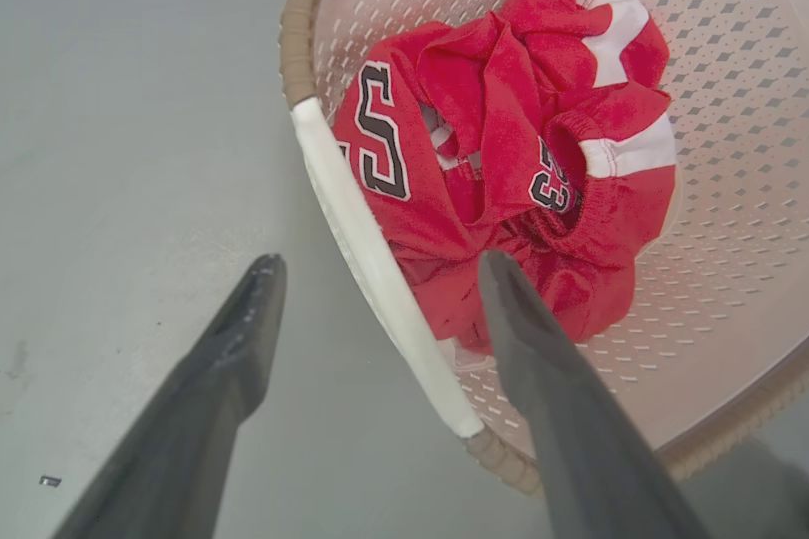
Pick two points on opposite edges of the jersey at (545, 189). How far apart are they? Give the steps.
True size ≈ 20.4 cm
Endpoints: (467, 23), (609, 325)
Apparent size = √((609 - 467)² + (325 - 23)²) = 334 px
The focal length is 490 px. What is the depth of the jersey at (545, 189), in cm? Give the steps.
Distance from the camera = focal length · true size / apparent size = 490 · 20.4 / 334 = 29.9 cm
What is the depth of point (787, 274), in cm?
27.4
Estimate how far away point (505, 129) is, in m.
0.274
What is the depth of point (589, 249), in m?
0.301
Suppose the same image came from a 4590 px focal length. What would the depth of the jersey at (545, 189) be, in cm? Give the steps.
Distance from the camera = focal length · true size / apparent size = 4590 · 20.4 / 334 = 280.3 cm
